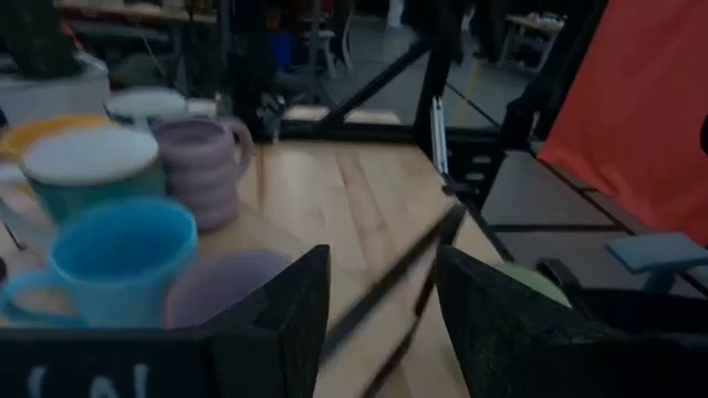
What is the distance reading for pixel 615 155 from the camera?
8.516 feet

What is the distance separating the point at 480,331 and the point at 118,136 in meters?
0.34

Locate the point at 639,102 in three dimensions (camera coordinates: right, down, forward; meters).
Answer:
(1.926, -0.681, 2.408)

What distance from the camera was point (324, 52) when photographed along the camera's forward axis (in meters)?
2.98

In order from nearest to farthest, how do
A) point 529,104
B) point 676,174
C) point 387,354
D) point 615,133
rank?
point 387,354, point 529,104, point 676,174, point 615,133

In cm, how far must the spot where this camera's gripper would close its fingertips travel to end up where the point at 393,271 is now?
9.0

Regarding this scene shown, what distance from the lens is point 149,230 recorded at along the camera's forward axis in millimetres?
280

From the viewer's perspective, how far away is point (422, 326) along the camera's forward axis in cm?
38.8

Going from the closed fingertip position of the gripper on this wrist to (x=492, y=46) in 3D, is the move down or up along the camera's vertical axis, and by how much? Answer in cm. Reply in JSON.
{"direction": "up", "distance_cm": 15.8}

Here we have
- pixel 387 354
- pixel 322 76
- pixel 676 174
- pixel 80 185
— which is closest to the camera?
pixel 80 185

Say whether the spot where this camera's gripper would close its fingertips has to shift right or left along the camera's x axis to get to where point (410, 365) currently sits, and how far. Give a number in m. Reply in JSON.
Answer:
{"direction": "right", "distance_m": 0.043}

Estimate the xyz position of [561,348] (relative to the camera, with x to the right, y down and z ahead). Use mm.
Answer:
(31, 22, 54)

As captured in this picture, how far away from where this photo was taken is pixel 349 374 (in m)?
0.28

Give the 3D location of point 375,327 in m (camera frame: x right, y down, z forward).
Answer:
(0.017, 0.113, 0.324)

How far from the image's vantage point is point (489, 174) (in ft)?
2.80

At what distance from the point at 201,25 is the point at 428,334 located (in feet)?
9.06

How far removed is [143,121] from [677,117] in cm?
293.3

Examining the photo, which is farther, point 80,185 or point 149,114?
point 149,114

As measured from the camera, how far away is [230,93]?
2.099ft

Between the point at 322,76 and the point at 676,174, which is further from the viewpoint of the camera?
the point at 322,76

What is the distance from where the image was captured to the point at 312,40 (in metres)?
2.83

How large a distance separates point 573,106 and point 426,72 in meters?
2.73

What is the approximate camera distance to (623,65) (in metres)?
2.48

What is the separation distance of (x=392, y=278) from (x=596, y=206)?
2.93 metres

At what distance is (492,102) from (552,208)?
1.36 metres

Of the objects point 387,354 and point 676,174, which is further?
point 676,174

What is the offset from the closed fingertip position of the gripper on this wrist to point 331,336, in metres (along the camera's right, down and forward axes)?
(-0.021, 0.041, 0.049)
